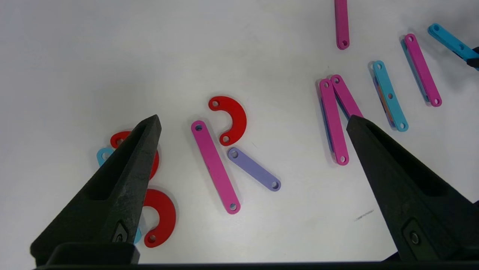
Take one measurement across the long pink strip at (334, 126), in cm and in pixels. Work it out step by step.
Physical size: about 12.9 cm
Endpoints: (324, 79), (343, 165)
Size in pixels = sqrt((343 - 324)^2 + (165 - 79)^2) = 88 px
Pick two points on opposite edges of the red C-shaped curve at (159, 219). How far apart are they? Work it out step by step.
Physical size: about 6.5 cm
Endpoints: (159, 191), (160, 244)
Size in pixels = sqrt((160 - 159)^2 + (244 - 191)^2) = 53 px
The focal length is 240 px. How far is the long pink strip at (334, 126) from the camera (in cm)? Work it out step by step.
Depth = focal length * physical size / size in pixels = 240 * 12.9 / 88 = 35.2 cm
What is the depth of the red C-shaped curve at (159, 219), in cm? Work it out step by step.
Depth = focal length * physical size / size in pixels = 240 * 6.5 / 53 = 29.4 cm
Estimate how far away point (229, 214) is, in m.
0.322
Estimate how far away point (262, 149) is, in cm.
34.0
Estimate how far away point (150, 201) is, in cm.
30.0
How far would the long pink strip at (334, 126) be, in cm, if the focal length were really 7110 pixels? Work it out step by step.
Depth = focal length * physical size / size in pixels = 7110 * 12.9 / 88 = 1042.3 cm
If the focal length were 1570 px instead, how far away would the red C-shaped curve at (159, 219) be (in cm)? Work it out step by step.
Depth = focal length * physical size / size in pixels = 1570 * 6.5 / 53 = 192.5 cm
